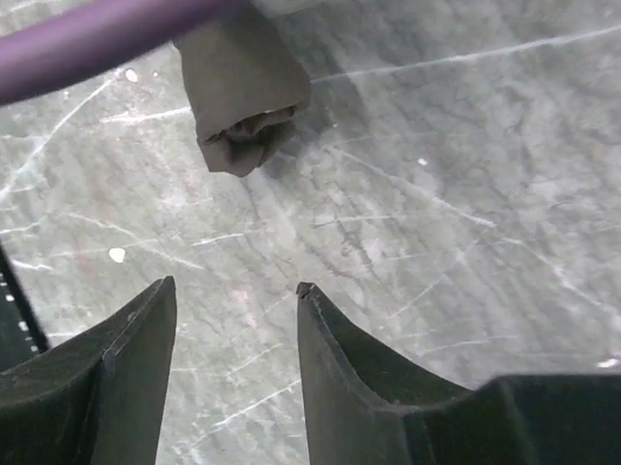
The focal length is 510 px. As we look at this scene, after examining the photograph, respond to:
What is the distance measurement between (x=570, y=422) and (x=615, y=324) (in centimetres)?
25.9

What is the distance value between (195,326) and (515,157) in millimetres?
192

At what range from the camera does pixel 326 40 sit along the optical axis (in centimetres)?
27.0

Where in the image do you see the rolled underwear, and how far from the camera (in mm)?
[245,91], 220 mm

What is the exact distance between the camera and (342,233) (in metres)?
0.28

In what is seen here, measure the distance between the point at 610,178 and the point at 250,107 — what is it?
6.73 inches

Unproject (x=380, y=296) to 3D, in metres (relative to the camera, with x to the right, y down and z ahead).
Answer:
(0.035, 0.033, 0.274)

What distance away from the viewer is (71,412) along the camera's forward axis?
6.5cm

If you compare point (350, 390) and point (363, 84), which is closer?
point (350, 390)

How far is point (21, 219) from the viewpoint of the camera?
12.14 inches

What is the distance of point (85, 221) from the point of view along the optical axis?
0.30 meters

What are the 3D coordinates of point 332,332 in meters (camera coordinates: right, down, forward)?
(0.004, 0.020, 0.103)

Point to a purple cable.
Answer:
[39,55]

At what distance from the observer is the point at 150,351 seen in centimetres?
11.1

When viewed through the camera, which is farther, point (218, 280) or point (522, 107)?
point (218, 280)

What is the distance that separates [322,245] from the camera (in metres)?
0.28

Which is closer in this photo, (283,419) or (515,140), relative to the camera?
(515,140)

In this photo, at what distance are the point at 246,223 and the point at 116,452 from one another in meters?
0.20

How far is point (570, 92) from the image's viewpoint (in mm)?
254
